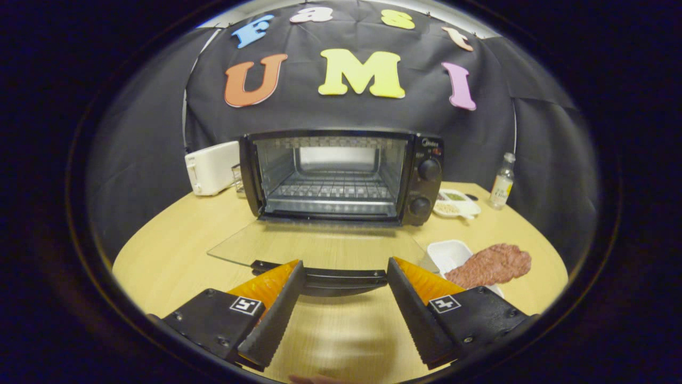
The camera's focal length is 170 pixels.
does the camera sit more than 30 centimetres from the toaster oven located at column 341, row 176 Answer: Yep.
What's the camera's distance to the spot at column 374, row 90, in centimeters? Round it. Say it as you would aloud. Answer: Fifty-five centimetres.
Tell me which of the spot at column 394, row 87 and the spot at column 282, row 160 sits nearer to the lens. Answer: The spot at column 282, row 160.
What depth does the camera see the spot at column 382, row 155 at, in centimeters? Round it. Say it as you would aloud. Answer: Forty-four centimetres.
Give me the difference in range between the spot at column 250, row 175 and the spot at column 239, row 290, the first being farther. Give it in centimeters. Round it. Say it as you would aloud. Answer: Nineteen centimetres.
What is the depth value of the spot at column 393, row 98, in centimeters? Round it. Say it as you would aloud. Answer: Fifty-six centimetres.
